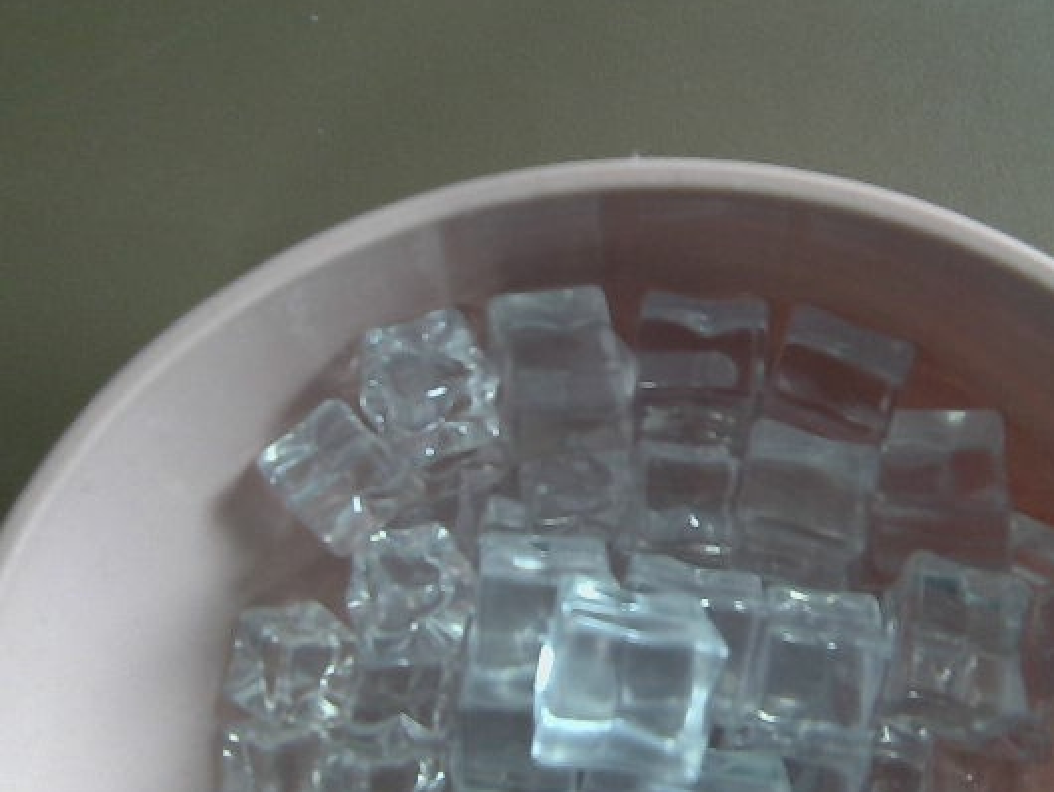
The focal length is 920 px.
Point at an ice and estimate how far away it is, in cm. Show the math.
Pixel: (629, 661)
Edge pixels: (609, 769), (646, 594)
Size in pixels = √((646 - 609)² + (769 - 594)²) = 179 px
True size ≈ 2.8 cm
Depth = focal length · true size / size in pixels = 920 · 2.8 / 179 = 14.4 cm
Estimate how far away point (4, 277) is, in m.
0.216
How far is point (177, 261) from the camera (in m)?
0.214
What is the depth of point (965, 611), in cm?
15.7
